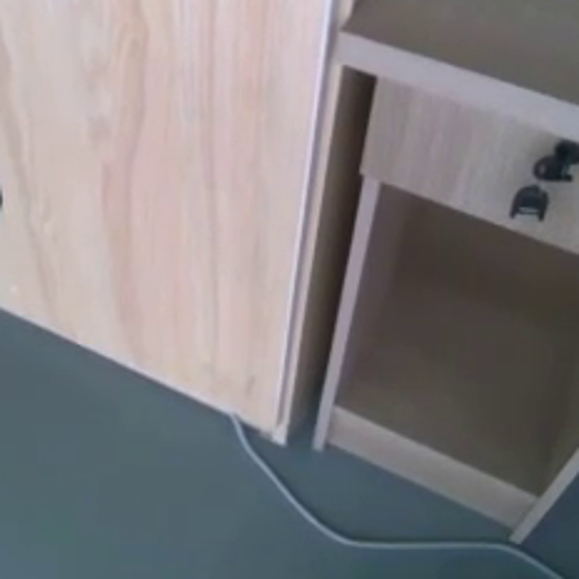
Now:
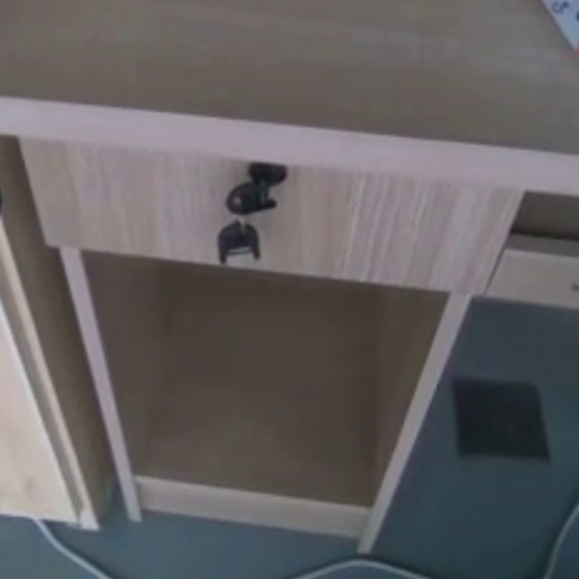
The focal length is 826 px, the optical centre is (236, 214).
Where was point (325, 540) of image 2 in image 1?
[482, 520]
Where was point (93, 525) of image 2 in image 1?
[282, 440]
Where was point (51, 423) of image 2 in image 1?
[294, 330]
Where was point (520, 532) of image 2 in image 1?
out of view
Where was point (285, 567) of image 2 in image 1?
[441, 530]
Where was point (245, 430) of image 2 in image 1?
[438, 398]
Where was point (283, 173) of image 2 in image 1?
out of view
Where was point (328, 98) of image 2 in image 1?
out of view
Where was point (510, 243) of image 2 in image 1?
out of view
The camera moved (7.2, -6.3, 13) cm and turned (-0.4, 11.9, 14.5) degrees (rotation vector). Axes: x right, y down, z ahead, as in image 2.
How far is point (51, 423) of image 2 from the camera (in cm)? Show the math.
Same point in image 1: (294, 330)
Lens distortion: small
Corrected for the turn = (294, 330) rotated by (0.4, -11.9, -14.5) degrees = (150, 328)
Disparity in x = 150 - 51 = 99 px
Pixels from centre = 150 - 236 = -86 px
Depth = (focal length · move right - pixels from centre · move ahead) / disparity = (826 · 7.2 - (-86) · 13) / 99 = (5947.2 - (-1118)) / 99 = 7065.2 / 99 = 71.4 cm
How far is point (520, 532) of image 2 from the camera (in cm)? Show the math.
Same point in image 1: out of view, so can't triangulate
Estimated depth ≈ 94.5 cm
